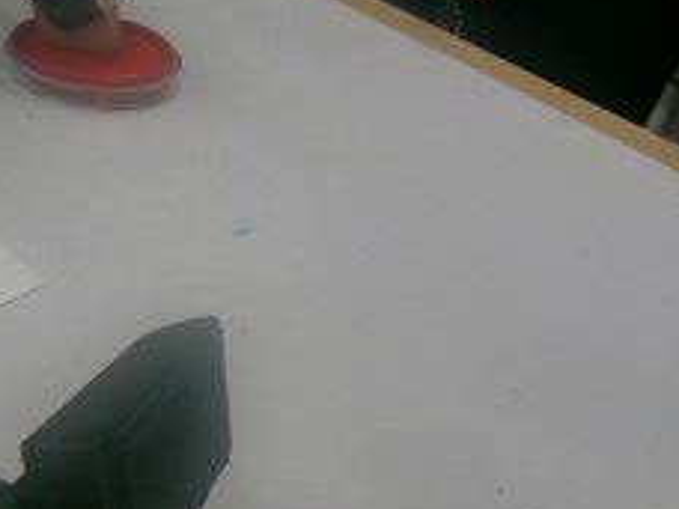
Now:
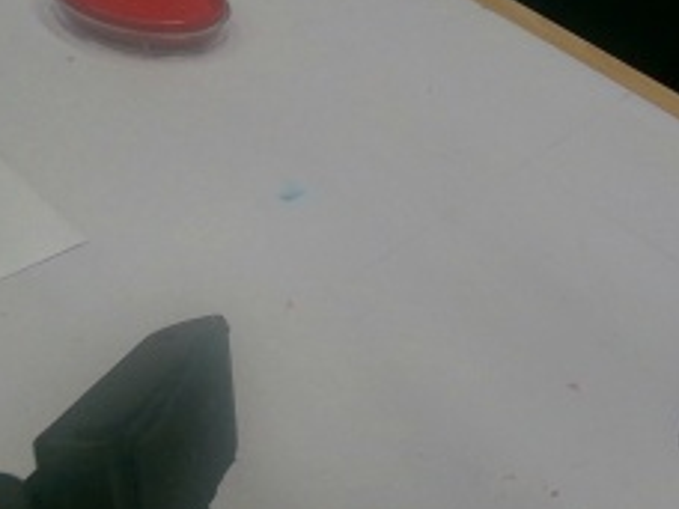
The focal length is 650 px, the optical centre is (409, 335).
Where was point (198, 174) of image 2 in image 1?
[154, 215]
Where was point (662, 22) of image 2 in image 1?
[613, 50]
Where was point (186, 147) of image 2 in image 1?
[142, 191]
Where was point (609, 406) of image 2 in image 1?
[551, 407]
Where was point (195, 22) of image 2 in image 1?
[148, 75]
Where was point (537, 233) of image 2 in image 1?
[481, 252]
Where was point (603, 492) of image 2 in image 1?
[546, 487]
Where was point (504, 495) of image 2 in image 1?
[452, 495]
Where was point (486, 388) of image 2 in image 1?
[434, 397]
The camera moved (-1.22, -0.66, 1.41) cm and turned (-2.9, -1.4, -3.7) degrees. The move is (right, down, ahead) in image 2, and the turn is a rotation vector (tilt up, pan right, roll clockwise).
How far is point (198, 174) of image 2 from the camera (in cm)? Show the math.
Match in image 1: (154, 215)
Lens distortion: small
Without the rotation = (154, 215) rotated by (2.9, 1.4, 3.7) degrees = (179, 166)
Shift in x = 179 − 198 = -19 px
Pixels from centre = 179 − 409 = -230 px
Depth = (focal length × move right − pixels from centre × move ahead) ÷ shift = (650 × (-1.22) − (-230) × 1.41) ÷ (-19) = (-793 − (-324.3)) ÷ (-19) = -468.7 ÷ (-19) = 24.7 cm
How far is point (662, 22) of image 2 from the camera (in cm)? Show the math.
Match in image 1: (613, 50)
Lens distortion: small
Without the rotation = (613, 50) rotated by (2.9, 1.4, 3.7) degrees = (655, 22)
Shift in x = 655 − 662 = -7 px, too small to triangulate
Depth by eye ≈ 159.4 cm
